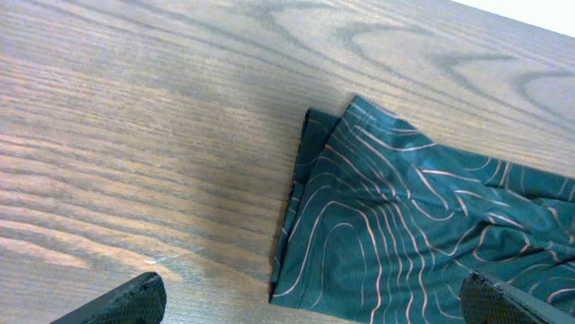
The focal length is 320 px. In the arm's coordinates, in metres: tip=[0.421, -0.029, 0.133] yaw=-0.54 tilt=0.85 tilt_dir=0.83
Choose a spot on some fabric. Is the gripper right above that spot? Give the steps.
Fabric: pixel (414, 211)
Where the gripper would land: (267, 294)
Offset right in the picture ~ 0.117 m
Offset up in the picture ~ 0.065 m
Picture right, in the arm's axes = (cos(yaw), sin(yaw)) = (cos(-0.54), sin(-0.54)) = (0.858, -0.514)
Picture up, in the arm's axes = (-sin(yaw), cos(yaw)) = (0.514, 0.858)
Move = offset right * picture right + offset up * picture up = 0.117 * (0.858, -0.514) + 0.065 * (0.514, 0.858) = (0.134, -0.004) m
Target = tip + move = (0.421, -0.029) + (0.134, -0.004) = (0.555, -0.033) m
Distance to move = sqrt(0.134**2 + (-0.004)**2) = 0.134 m
Lined up (within 0.02 m)? 0.134 >= 0.02, so no
